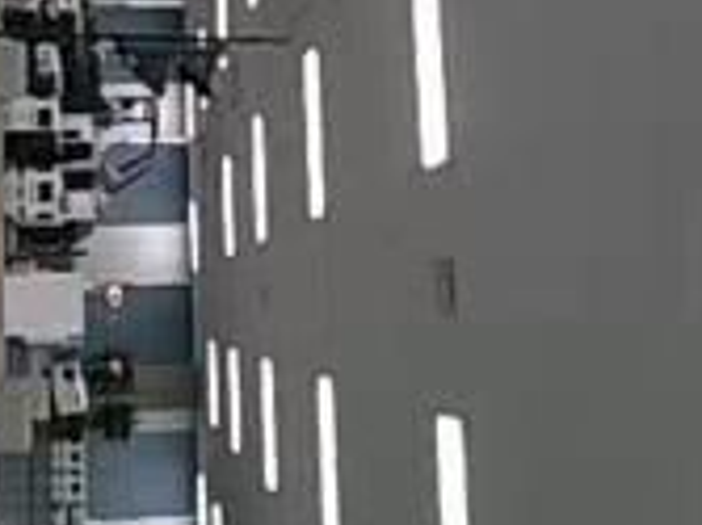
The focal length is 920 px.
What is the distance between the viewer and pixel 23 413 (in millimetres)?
6377

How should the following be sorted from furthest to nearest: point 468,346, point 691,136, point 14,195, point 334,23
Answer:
point 14,195 > point 334,23 > point 468,346 > point 691,136

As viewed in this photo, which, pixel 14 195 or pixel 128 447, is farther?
pixel 128 447

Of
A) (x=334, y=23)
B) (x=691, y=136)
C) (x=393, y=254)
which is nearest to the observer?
(x=691, y=136)

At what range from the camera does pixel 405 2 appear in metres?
4.846

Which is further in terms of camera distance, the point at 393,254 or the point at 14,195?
the point at 14,195

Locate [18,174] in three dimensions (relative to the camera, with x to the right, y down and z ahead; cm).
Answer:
(-332.0, -88.2, 871.8)

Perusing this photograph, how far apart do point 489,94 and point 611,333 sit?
1.245 meters

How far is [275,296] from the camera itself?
27.397 ft

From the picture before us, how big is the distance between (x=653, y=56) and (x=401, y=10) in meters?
2.301

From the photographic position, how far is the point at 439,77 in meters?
4.424

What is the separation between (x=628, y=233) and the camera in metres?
2.965

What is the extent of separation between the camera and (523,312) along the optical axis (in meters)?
3.645

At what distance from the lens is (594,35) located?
3.092 metres

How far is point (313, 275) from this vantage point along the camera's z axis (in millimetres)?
6904

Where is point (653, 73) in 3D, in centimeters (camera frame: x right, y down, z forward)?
(84.5, -54.8, 280.4)

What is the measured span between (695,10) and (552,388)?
1416 millimetres

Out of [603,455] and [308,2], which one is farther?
[308,2]

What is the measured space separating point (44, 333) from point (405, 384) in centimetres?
484.2

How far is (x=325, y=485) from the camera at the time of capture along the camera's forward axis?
21.584ft

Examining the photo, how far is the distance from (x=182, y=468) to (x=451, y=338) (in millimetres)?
10790

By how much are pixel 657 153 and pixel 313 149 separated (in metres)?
4.129

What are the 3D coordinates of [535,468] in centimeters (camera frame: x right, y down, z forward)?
(65.3, 75.3, 358.9)
